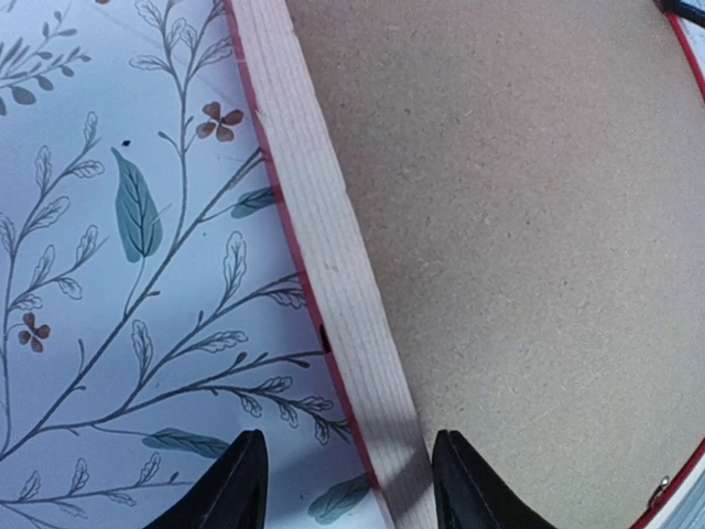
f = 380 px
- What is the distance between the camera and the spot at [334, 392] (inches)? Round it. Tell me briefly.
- The spot at [334, 392] lies at roughly 4 inches from the camera.
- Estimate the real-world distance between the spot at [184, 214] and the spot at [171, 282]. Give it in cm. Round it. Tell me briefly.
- As the crow flies, the spot at [184, 214] to the spot at [171, 282] is 2 centimetres.
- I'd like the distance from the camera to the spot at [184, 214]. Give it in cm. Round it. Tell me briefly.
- From the viewpoint of this photo, the spot at [184, 214] is 10 centimetres away.
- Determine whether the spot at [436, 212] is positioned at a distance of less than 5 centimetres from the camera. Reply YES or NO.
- NO
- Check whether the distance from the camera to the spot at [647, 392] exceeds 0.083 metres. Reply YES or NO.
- YES
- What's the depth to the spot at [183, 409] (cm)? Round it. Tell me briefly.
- The range from the camera to the spot at [183, 409] is 10 centimetres.
